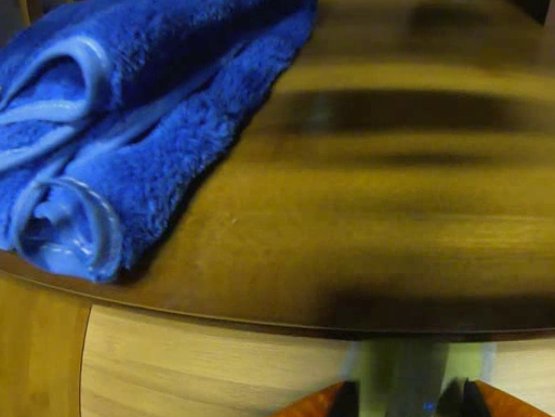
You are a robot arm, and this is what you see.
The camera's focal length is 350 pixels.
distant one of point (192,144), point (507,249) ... point (192,144)
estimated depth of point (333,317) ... 75 millimeters
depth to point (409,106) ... 113 millimeters
